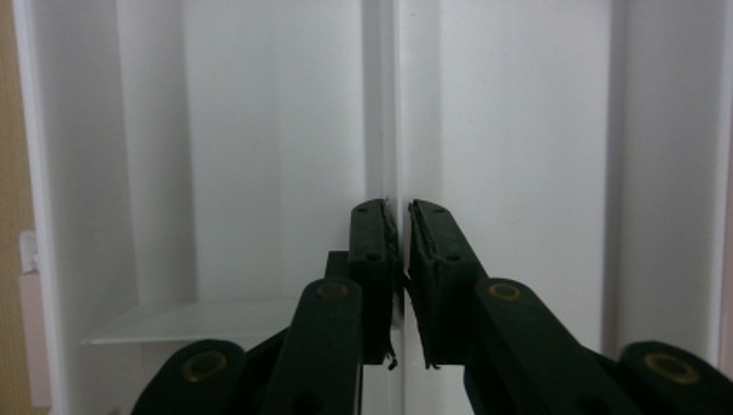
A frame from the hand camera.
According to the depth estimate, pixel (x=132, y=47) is 7 in from the camera.
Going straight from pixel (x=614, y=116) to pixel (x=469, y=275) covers 6 in.
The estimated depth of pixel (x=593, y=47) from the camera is 7 in.
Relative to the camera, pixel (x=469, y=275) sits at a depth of 3 in.
